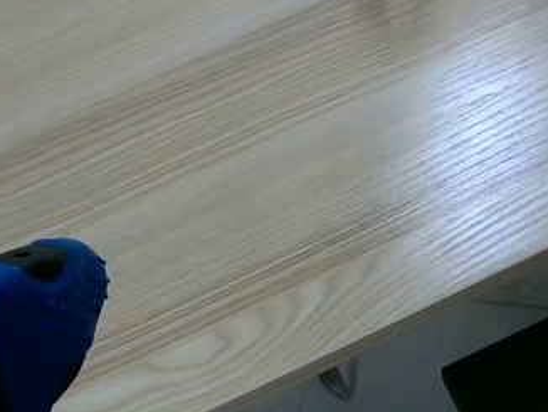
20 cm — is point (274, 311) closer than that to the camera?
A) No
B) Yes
A) No
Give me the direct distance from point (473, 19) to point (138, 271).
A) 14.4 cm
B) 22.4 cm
B) 22.4 cm
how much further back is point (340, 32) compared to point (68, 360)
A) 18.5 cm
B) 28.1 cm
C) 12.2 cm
B) 28.1 cm
